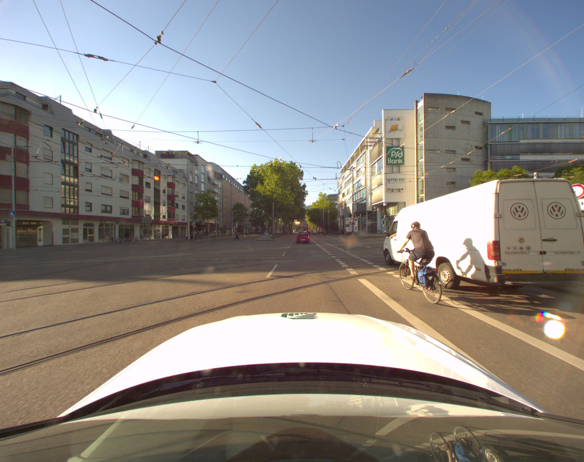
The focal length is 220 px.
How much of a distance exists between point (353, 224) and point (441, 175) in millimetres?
17830

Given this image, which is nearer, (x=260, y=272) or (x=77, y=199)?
(x=260, y=272)

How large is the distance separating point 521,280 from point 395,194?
141 feet

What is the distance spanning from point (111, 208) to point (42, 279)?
34394 millimetres

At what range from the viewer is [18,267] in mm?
10101

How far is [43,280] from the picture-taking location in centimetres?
715

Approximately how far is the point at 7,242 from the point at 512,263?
37.9m

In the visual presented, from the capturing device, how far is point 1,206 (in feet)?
70.4

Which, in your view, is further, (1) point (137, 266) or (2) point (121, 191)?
(2) point (121, 191)

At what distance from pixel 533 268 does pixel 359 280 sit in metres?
3.75

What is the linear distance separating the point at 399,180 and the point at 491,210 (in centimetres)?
4270

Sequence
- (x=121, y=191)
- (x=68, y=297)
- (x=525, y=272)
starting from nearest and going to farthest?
1. (x=525, y=272)
2. (x=68, y=297)
3. (x=121, y=191)

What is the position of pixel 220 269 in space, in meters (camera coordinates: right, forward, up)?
(-3.10, 8.93, -1.62)

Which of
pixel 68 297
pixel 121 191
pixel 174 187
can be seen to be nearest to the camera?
pixel 68 297

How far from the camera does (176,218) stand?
175 feet

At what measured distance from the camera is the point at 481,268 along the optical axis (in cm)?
470

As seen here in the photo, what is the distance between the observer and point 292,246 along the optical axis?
2317 centimetres

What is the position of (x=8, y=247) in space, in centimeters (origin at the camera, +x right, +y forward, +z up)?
(-2920, 2217, -181)

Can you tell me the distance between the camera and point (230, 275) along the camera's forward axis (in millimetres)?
7584

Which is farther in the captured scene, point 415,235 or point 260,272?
point 260,272

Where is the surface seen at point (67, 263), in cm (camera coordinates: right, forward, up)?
(-1161, 1107, -169)

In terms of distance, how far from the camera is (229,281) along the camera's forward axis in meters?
6.78

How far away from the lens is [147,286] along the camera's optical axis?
622cm
